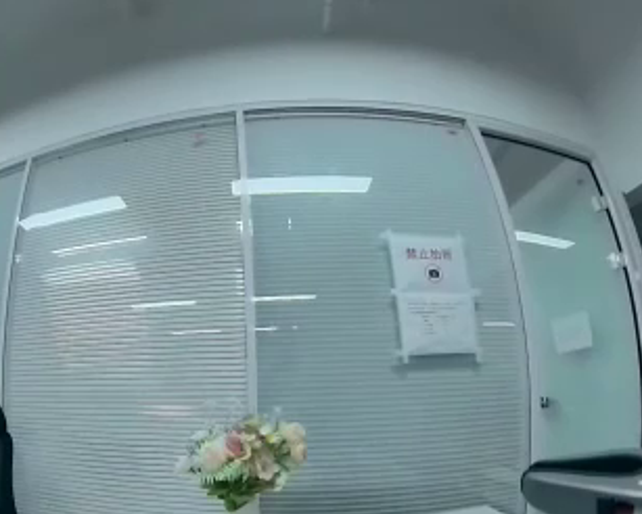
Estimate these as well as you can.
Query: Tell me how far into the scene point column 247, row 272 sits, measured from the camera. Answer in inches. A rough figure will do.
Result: Close to 44 in.
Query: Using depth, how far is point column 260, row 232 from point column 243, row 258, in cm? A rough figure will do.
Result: About 12 cm apart.
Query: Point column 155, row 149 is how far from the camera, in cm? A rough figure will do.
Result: Point column 155, row 149 sits about 131 cm away.
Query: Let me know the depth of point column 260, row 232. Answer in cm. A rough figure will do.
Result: Maybe 119 cm.
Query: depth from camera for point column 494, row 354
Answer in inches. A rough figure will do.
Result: That's 46 in.
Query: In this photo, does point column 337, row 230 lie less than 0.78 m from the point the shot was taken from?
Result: No.
